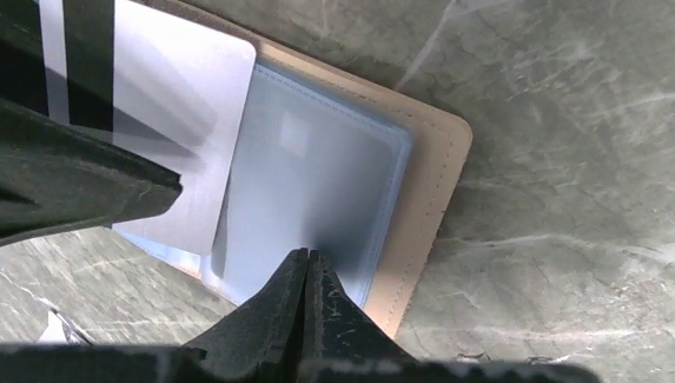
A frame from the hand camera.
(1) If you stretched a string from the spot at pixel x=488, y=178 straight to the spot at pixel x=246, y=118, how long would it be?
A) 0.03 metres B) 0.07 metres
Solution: B
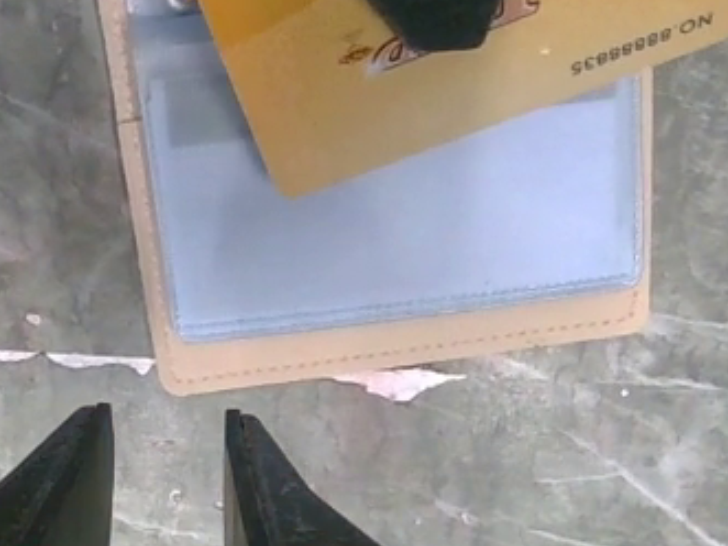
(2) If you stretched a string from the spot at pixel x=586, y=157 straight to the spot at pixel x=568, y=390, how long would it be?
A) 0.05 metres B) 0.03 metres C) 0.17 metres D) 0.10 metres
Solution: A
